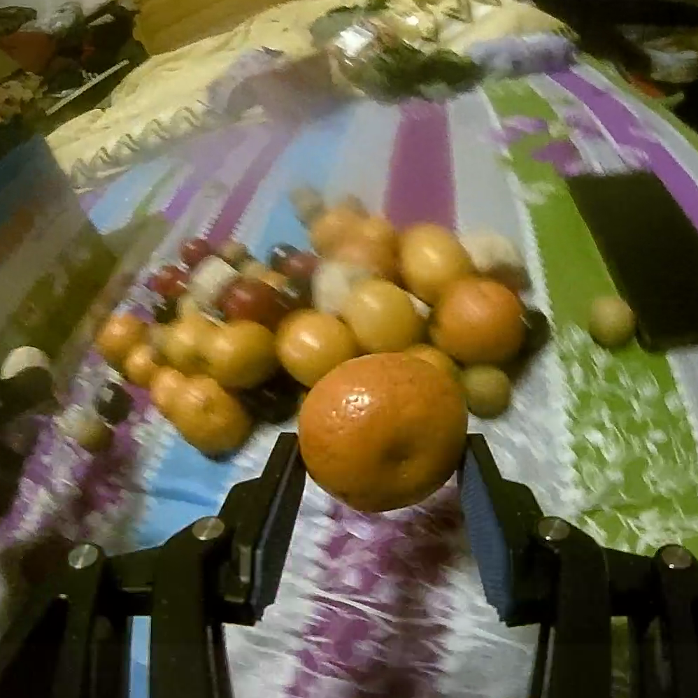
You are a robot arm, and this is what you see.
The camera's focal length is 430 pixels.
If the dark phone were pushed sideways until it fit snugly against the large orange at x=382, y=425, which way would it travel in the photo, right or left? left
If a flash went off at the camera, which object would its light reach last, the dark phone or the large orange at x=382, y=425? the dark phone
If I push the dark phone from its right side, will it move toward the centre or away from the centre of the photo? toward the centre
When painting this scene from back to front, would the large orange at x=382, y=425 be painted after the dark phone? yes
